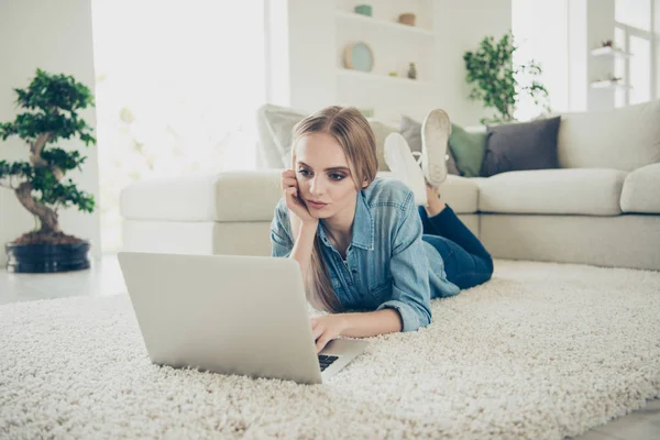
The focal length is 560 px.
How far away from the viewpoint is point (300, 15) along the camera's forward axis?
466 centimetres

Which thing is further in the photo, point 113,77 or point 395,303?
point 113,77

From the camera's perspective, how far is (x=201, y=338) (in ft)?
3.51

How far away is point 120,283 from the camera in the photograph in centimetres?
267

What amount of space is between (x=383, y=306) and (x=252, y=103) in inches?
147

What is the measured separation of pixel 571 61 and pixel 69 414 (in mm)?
7419

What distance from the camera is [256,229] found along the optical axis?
2.54 metres

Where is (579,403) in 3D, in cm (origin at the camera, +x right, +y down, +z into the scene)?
(40, 29, 90)

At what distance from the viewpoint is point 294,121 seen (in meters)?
3.09

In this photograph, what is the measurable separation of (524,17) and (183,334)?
7118 mm

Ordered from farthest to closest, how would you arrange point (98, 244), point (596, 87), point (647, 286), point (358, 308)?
1. point (596, 87)
2. point (98, 244)
3. point (647, 286)
4. point (358, 308)

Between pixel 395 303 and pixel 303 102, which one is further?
pixel 303 102

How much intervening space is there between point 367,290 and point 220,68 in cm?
363

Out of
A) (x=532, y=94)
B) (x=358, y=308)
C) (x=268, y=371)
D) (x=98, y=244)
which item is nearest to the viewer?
(x=268, y=371)

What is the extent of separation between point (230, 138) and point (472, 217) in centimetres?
237

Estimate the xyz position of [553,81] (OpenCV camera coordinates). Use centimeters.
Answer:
(286, -177, 720)

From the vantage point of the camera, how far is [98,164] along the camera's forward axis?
3822 millimetres

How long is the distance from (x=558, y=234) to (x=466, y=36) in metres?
3.69

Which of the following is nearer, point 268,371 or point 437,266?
point 268,371

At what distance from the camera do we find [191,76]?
4.58 meters

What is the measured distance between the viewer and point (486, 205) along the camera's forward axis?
10.6ft

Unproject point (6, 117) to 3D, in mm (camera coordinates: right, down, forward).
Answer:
(-2001, -635, 3475)

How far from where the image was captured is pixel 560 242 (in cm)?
295
